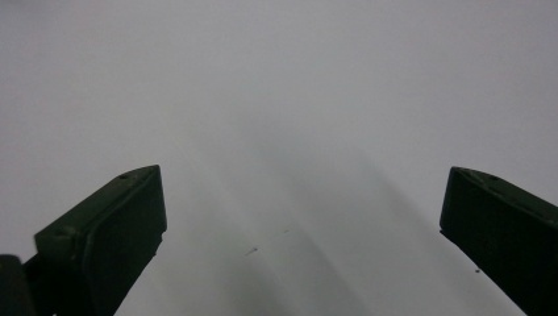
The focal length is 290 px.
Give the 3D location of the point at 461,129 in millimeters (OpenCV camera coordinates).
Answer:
(118, -18, 184)

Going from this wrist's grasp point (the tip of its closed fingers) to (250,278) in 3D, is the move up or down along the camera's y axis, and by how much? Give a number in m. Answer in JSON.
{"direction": "down", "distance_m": 0.049}

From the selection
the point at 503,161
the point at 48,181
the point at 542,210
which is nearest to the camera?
the point at 542,210

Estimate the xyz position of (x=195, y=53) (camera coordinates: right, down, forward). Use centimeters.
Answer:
(-5.6, -7.1, 19.4)

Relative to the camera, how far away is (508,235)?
6.9cm

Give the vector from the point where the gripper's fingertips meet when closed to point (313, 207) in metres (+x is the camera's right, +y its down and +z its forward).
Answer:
(0.010, 0.020, 0.038)

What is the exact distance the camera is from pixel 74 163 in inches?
5.87

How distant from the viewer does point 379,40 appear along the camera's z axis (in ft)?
0.715

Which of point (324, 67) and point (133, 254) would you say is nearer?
point (133, 254)

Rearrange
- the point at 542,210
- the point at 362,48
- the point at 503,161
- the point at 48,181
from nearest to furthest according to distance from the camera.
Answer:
the point at 542,210, the point at 48,181, the point at 503,161, the point at 362,48

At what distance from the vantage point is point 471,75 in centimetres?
20.9

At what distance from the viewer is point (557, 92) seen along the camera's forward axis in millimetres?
209

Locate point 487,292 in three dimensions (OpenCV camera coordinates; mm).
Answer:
(102, 66, 138)

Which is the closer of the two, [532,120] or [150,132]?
[150,132]

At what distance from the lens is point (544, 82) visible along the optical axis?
0.700 ft

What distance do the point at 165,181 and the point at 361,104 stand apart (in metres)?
0.128

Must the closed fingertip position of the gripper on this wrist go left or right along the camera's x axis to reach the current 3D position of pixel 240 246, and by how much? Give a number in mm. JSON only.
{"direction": "left", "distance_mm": 27}

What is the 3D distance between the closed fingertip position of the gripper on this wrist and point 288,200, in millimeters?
42

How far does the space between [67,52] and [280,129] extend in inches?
5.85

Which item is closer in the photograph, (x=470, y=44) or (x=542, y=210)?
(x=542, y=210)

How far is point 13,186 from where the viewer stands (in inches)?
5.54

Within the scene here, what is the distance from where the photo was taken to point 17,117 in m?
0.159

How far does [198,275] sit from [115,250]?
0.242ft

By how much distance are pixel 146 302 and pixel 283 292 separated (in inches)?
2.35

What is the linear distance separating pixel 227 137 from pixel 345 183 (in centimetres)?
7.2

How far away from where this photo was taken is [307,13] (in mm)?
225

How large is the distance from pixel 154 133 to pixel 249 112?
5.6 centimetres
